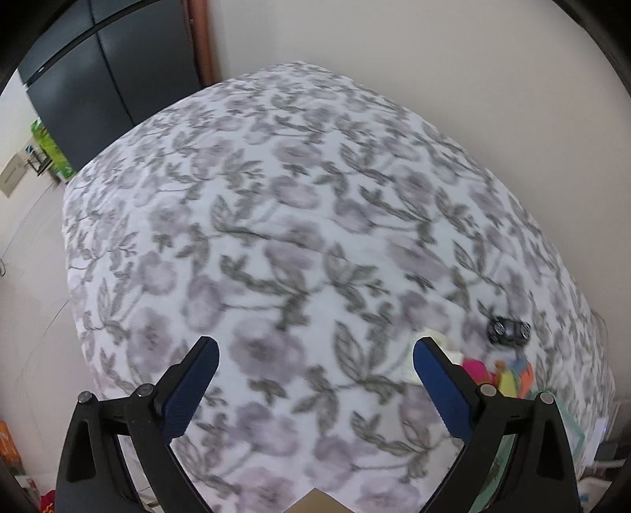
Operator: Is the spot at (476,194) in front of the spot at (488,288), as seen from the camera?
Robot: No.
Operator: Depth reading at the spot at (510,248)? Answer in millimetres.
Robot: Approximately 273 millimetres.
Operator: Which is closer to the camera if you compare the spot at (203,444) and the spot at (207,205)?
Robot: The spot at (203,444).
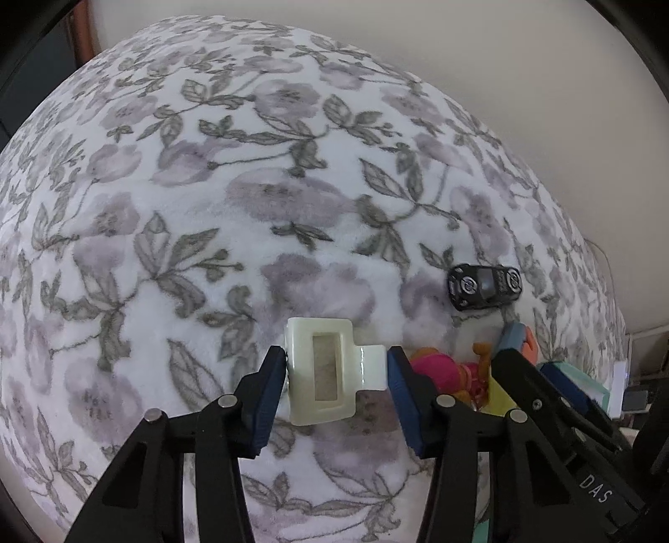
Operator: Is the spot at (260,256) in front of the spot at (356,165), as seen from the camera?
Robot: Yes.
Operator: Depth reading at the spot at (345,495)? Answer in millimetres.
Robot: Approximately 121 millimetres.
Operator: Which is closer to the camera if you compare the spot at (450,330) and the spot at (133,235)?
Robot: The spot at (133,235).
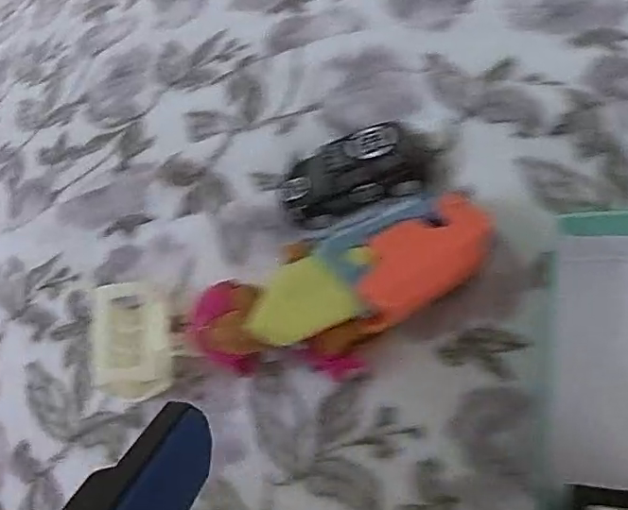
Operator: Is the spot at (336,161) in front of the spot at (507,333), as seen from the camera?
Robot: No.
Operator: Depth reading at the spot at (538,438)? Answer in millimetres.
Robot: Approximately 203 millimetres.
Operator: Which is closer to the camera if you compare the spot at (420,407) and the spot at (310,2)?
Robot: The spot at (420,407).
